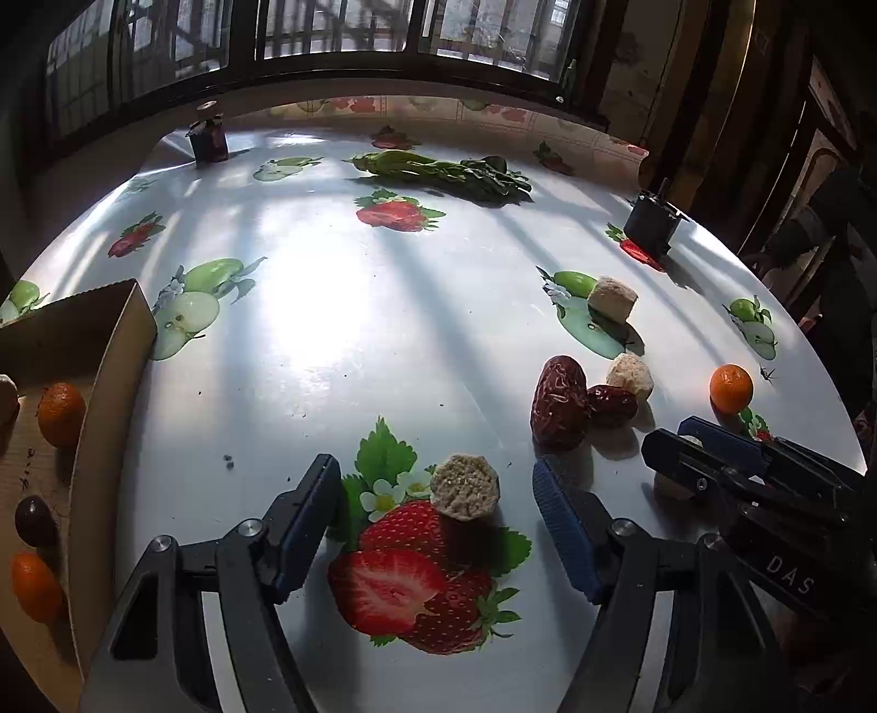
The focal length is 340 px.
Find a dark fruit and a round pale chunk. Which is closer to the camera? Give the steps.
Dark fruit: at (613, 407), depth ≈ 14.2 cm
Round pale chunk: at (464, 486), depth ≈ 10.5 cm
Depths: 10.5 < 14.2
Closer to the camera: round pale chunk
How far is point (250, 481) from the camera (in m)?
0.11
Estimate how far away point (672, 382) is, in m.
0.18
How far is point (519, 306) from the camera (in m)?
0.20
